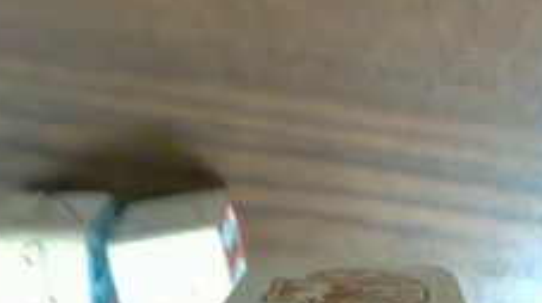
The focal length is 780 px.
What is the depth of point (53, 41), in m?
0.220
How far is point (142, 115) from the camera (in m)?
0.226
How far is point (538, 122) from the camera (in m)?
0.229
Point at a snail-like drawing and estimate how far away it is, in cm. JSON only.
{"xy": [347, 289], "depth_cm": 9.4}
